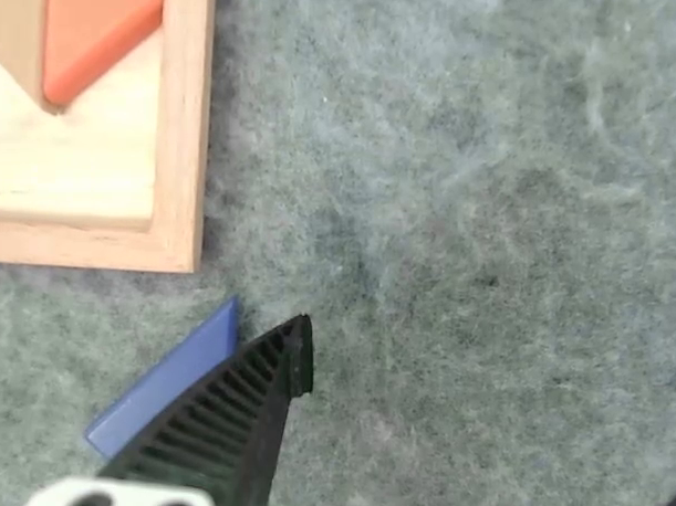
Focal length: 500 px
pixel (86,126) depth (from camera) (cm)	12.4
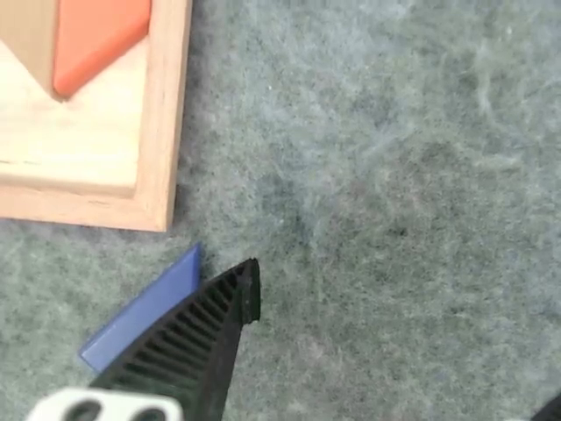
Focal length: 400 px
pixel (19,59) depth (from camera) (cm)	11.7
